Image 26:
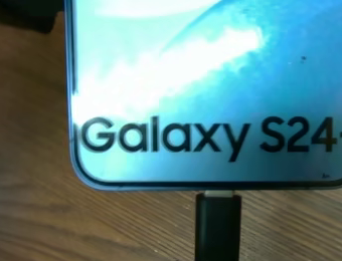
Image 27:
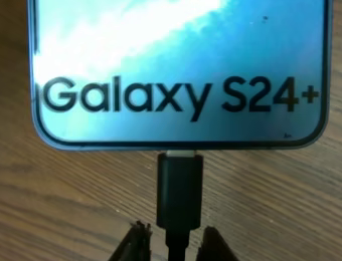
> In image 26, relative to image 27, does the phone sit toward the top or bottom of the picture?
bottom
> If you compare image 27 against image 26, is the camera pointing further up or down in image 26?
up
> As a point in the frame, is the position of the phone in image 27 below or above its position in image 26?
above
